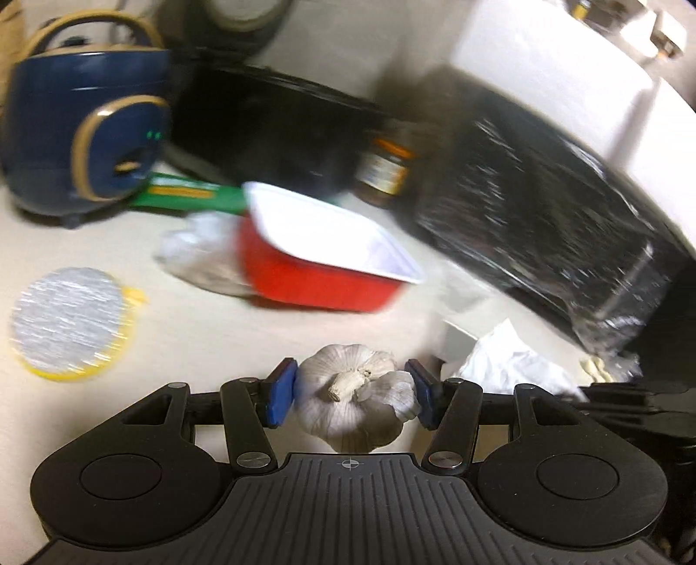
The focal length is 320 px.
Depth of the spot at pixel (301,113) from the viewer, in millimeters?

~321 millimeters.

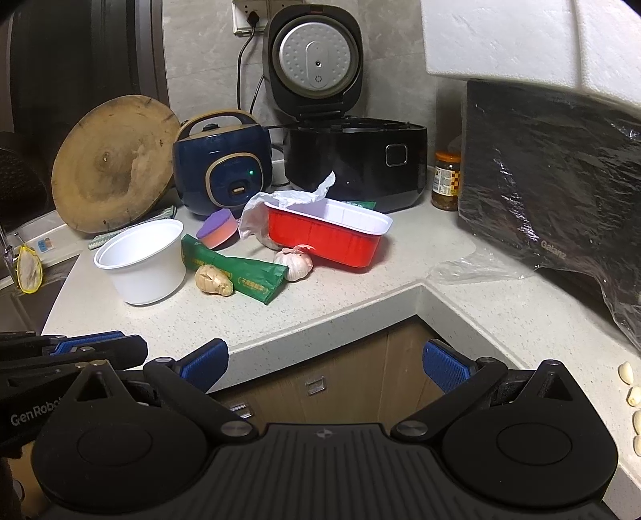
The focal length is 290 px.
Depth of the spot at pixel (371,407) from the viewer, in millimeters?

~491 millimeters.

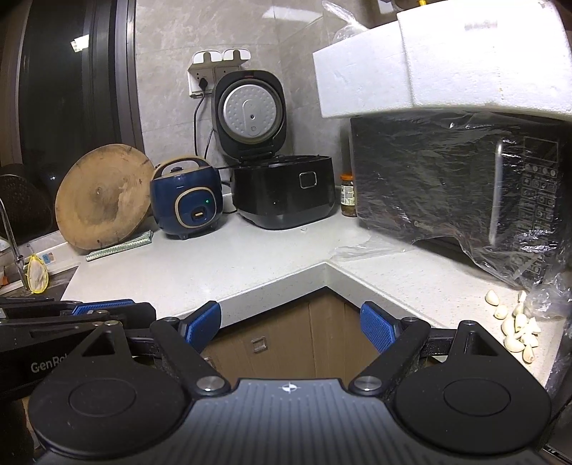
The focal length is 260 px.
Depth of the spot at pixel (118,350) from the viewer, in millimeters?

~65 millimeters.

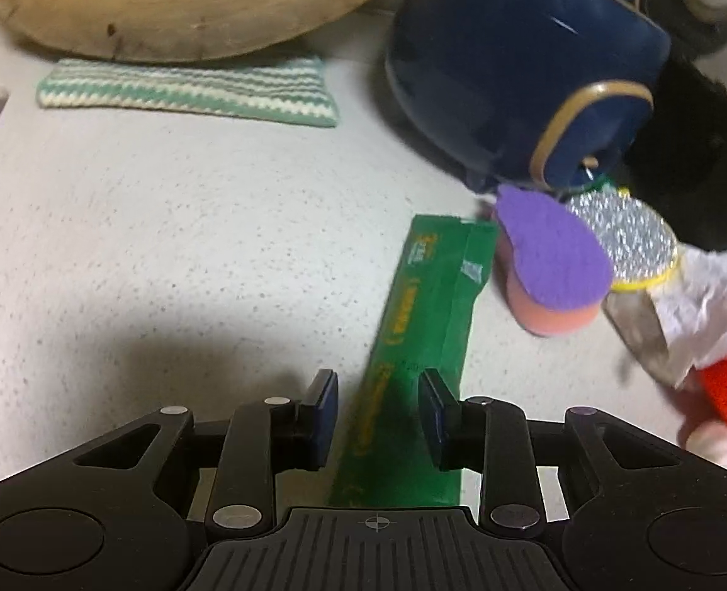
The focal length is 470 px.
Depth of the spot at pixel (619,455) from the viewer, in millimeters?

~76 millimeters.

